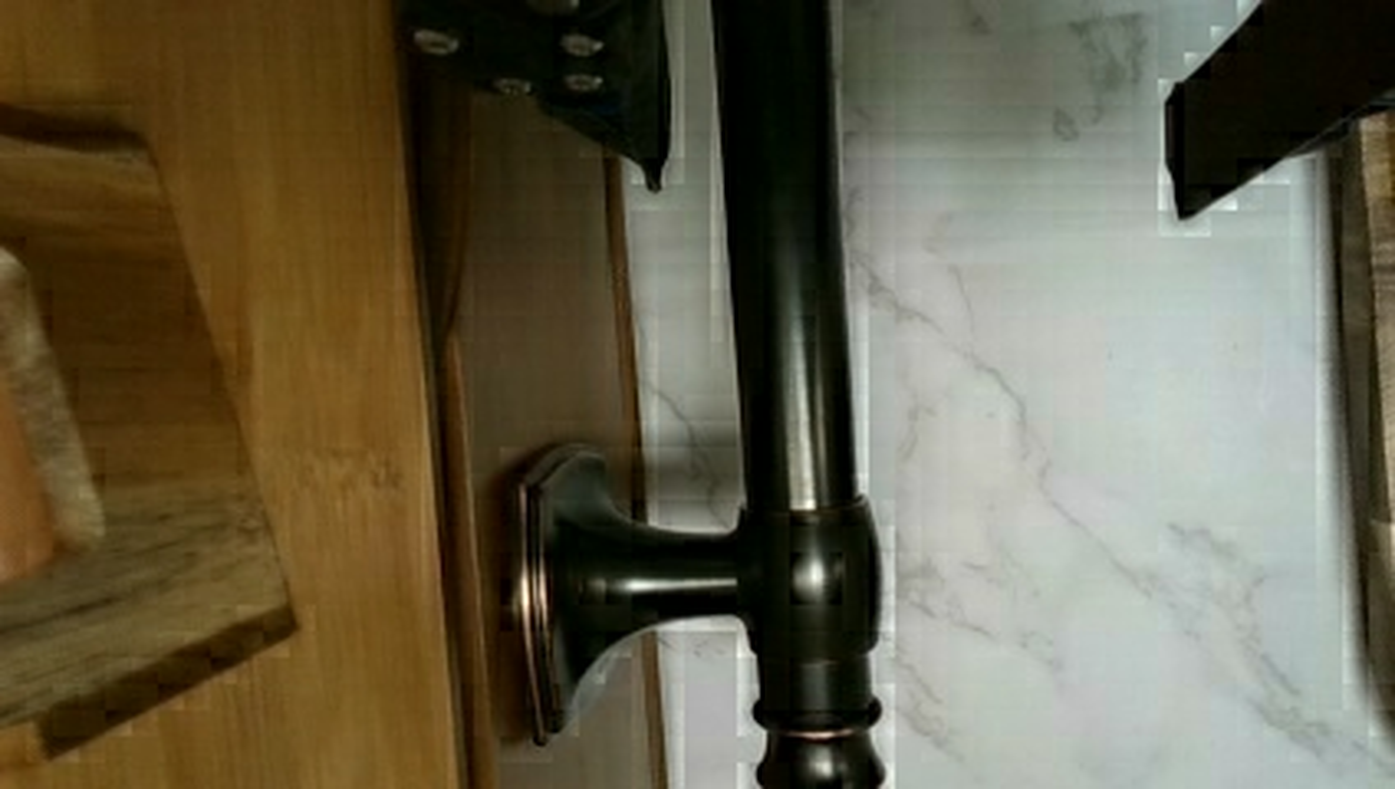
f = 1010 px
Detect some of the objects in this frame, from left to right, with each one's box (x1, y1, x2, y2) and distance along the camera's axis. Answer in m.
1. wooden board: [0, 0, 461, 789]; 0.149 m
2. wooden board: [0, 115, 293, 769]; 0.134 m
3. wooden board: [418, 69, 668, 789]; 0.191 m
4. dark bronze metal bar: [517, 0, 885, 789]; 0.182 m

